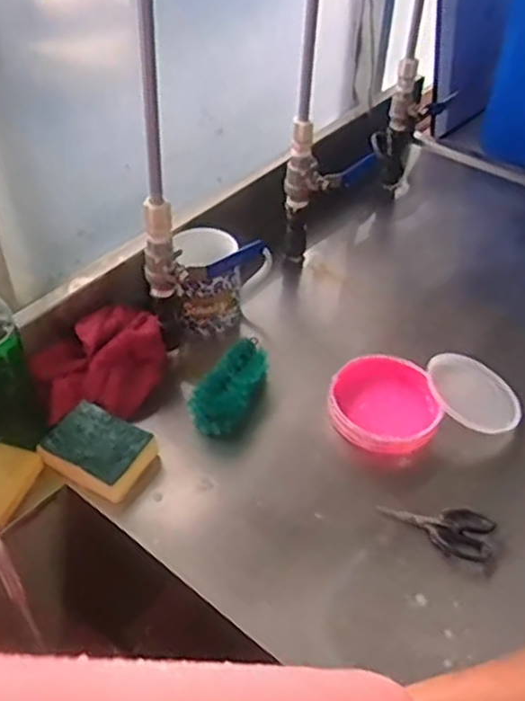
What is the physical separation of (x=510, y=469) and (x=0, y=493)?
20.13 inches

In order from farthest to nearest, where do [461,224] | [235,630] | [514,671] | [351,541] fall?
[461,224] → [351,541] → [235,630] → [514,671]

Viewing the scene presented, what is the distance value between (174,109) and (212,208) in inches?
7.22

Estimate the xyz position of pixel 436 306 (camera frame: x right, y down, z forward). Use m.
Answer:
(0.225, -0.057, 0.912)

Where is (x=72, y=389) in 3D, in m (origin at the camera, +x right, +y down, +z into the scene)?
(-0.202, 0.042, 0.732)

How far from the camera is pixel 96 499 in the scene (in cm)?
67.9

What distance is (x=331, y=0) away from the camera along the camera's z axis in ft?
3.550

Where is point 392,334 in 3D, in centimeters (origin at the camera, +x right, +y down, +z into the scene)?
(17.6, -2.1, 95.2)

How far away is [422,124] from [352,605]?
0.898 meters

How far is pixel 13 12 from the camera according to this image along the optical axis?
161.1 cm

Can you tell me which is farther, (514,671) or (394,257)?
(394,257)

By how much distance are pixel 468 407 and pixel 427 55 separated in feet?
2.253

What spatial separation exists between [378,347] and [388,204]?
0.267 m

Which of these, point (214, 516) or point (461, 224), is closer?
point (214, 516)

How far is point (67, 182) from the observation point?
0.837 meters

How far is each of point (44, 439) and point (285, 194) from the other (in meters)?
0.433

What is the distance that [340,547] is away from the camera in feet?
2.143

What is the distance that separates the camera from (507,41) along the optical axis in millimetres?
1175

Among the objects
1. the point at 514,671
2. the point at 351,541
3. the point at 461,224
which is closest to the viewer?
the point at 514,671

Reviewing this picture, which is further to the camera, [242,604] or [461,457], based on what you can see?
[461,457]

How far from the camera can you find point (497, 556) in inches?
25.72

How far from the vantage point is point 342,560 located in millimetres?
644

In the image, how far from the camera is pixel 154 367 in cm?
76.5
